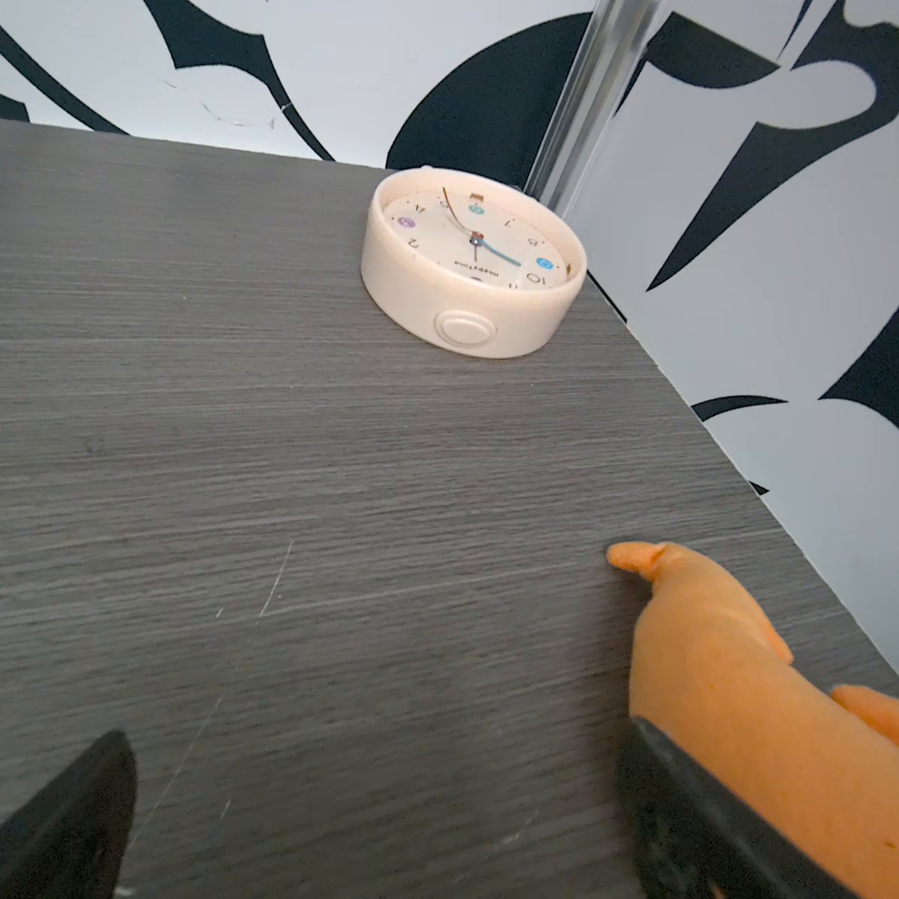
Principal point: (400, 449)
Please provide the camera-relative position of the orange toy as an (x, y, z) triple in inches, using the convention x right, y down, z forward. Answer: 4.0, 2.6, 4.4
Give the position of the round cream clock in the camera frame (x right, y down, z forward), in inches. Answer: 1.8, -3.7, 10.8
